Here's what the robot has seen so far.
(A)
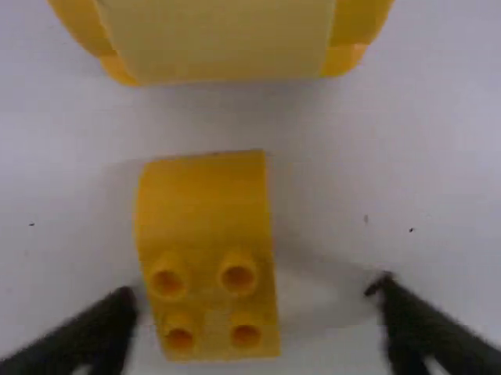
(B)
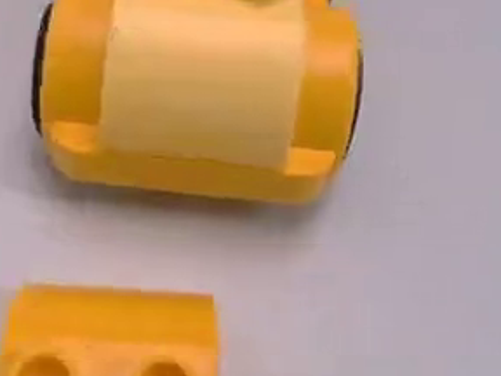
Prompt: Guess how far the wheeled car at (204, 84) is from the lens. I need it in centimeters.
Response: 11.2 centimeters

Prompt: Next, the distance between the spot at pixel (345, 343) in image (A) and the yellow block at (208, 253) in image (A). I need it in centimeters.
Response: 6.8 centimeters

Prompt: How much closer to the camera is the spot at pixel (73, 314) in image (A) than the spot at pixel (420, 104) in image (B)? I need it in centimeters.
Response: 6.2 centimeters

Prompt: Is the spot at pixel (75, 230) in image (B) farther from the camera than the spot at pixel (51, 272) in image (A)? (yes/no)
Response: Yes

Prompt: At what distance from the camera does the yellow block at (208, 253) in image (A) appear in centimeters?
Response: 6.8 centimeters

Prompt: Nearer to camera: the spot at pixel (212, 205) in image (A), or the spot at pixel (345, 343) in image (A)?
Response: The spot at pixel (212, 205) in image (A)

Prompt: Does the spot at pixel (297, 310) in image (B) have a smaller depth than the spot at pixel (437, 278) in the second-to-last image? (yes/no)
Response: No

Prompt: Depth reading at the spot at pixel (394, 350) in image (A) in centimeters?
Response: 8.4 centimeters

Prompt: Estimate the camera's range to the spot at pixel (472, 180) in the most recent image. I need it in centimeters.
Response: 15.5 centimeters

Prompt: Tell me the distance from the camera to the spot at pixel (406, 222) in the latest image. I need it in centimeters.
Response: 14.5 centimeters

